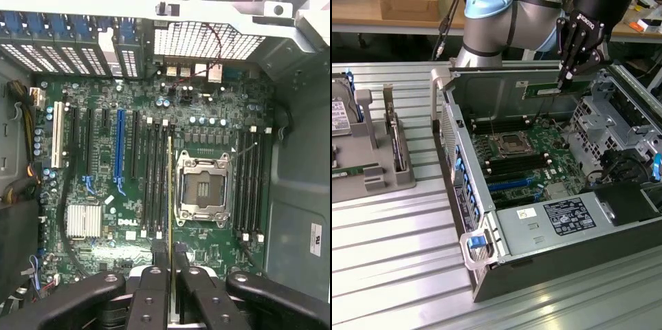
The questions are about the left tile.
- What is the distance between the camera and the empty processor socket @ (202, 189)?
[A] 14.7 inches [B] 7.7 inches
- A
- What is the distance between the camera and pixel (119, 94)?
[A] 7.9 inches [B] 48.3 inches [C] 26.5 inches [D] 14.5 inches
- D
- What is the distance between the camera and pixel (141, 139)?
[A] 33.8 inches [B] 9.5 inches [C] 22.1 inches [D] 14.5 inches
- D
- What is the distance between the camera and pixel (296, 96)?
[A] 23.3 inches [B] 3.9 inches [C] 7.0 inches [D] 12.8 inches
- D
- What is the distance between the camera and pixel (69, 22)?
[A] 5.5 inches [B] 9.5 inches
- B
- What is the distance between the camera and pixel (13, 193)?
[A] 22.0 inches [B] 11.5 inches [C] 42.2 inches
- B
